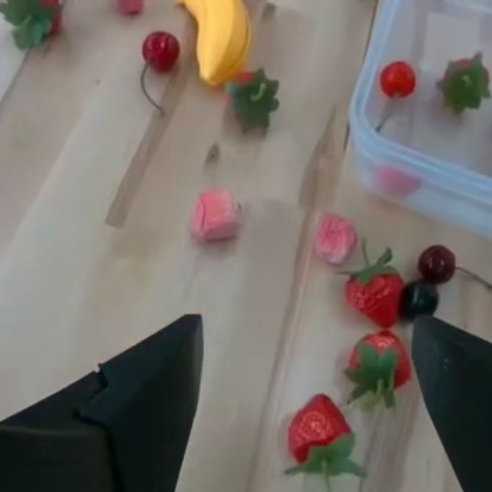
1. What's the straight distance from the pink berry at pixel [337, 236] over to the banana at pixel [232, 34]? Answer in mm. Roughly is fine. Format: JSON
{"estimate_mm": 157}
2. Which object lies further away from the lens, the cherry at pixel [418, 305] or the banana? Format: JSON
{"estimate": "banana"}
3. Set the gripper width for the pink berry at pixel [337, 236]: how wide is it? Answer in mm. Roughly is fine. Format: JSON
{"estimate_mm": 23}
